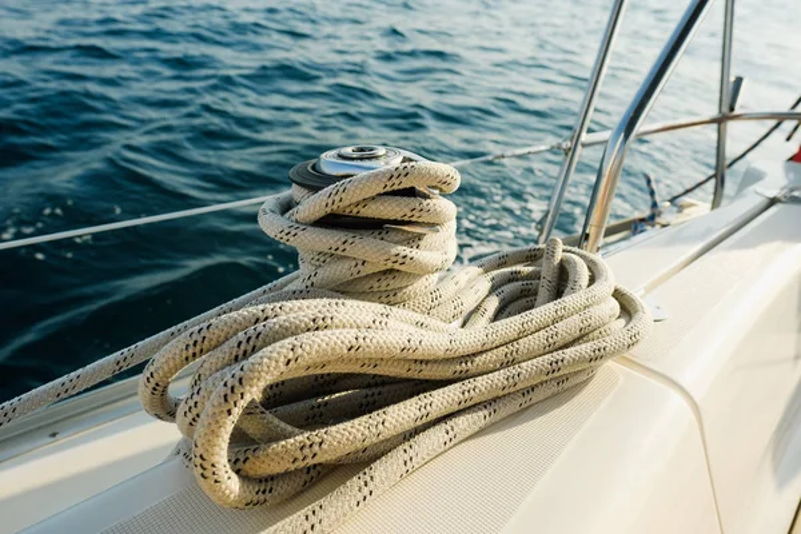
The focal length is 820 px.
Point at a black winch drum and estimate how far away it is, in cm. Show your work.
Location: (349, 168)
Edges: (291, 180), (425, 160)
Apparent span = √((425 - 291)² + (180 - 160)²) = 135 px
Physical span ≈ 12.5 cm
Depth = focal length · physical span / apparent span = 820 · 12.5 / 135 = 75.9 cm
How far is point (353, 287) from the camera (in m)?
0.77
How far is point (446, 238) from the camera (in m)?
0.79
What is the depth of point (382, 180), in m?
0.70
